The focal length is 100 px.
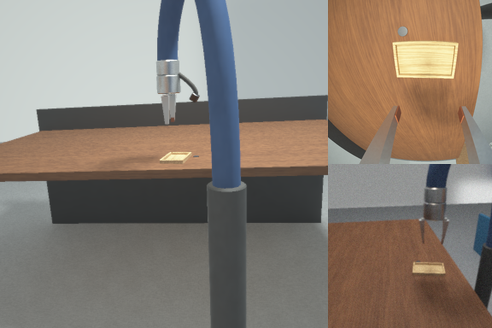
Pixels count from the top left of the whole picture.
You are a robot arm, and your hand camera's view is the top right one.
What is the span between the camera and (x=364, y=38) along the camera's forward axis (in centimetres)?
19.3

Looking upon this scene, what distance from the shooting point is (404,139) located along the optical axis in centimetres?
42.8

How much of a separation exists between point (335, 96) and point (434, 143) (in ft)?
1.721

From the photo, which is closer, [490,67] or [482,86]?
[490,67]

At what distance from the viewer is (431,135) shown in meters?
0.367

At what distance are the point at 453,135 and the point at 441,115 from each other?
6.48 inches

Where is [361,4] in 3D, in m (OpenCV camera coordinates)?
(-0.122, -0.170, 0.150)

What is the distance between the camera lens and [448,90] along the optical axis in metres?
0.224

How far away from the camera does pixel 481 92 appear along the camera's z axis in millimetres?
889

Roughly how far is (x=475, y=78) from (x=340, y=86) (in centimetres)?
44.0

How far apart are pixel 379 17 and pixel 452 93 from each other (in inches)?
9.81

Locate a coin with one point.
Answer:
[402, 31]

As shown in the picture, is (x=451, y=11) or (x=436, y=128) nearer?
(x=451, y=11)

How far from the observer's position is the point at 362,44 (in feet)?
0.663

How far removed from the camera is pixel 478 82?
0.639 feet

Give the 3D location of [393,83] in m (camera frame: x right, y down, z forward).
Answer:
(-0.044, 0.005, 0.245)

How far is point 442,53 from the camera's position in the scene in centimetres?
17.7

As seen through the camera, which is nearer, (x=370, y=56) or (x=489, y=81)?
(x=370, y=56)

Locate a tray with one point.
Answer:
(425, 58)
